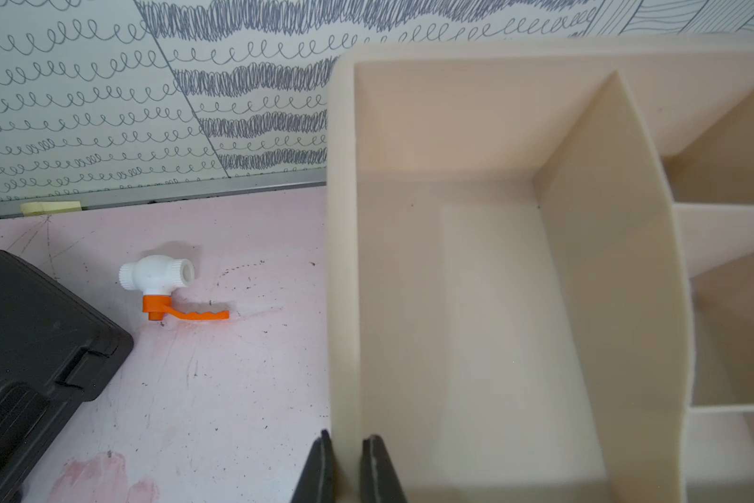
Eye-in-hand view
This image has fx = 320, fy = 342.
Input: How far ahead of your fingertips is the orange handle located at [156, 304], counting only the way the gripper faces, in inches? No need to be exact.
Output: The orange handle located at [156, 304] is 9 inches ahead.
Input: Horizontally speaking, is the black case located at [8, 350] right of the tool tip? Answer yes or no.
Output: No.
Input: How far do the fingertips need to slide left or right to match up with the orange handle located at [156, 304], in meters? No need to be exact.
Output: For the orange handle located at [156, 304]: 0.21 meters to the left.
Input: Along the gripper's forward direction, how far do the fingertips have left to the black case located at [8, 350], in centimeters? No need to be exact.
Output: Approximately 17 centimeters.
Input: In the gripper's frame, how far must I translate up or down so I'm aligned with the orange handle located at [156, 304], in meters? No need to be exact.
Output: The up/down offset of the orange handle located at [156, 304] from the tool axis, in the gripper frame, is 0.09 meters down.
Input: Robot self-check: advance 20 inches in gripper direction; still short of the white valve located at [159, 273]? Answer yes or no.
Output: No.
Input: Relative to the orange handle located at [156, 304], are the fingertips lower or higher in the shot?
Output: In the shot, the fingertips appear lower than the orange handle located at [156, 304].
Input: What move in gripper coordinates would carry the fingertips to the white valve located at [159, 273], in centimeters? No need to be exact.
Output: Using the gripper's own axes, the move from the fingertips to the white valve located at [159, 273] is 20 centimeters to the left, 7 centimeters down and 25 centimeters forward.
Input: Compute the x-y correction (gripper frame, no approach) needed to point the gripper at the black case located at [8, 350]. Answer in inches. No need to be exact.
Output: The in-plane displacement from the gripper axis to the black case located at [8, 350] amounts to 12 inches to the left and 4 inches down.
